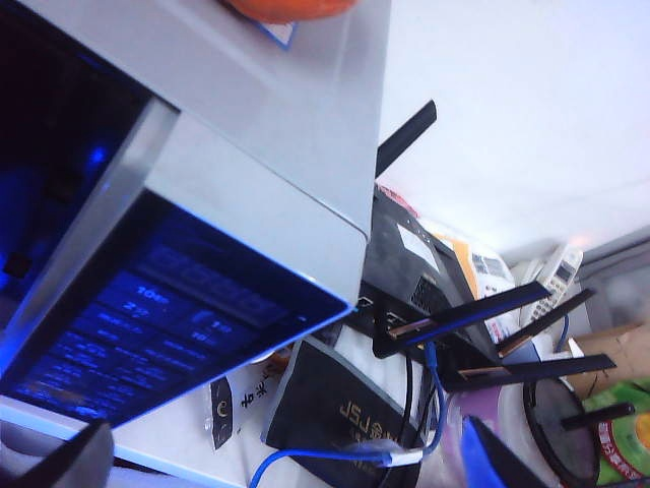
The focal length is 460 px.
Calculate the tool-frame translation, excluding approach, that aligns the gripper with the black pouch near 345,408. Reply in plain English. In the gripper's frame, pointing the fingers straight at the black pouch near 345,408 calls for a shift of 1.8cm to the right and 25.8cm down.
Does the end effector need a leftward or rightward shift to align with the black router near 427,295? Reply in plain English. To grasp the black router near 427,295, the jaws have to slide right.
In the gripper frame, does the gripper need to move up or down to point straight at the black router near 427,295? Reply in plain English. In the end effector's frame, the vertical direction toward the black router near 427,295 is down.
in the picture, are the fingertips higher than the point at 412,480 Yes.
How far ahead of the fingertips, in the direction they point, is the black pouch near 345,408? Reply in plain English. Measured along the approach axis, the fingertips are short of the black pouch near 345,408 by 21.2cm.
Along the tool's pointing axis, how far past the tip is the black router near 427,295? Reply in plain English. The gripper's remaining advance to be level with the black router near 427,295 is 32.8cm.
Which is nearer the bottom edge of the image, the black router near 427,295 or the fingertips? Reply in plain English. The fingertips are closer to the bottom edge than the black router near 427,295.
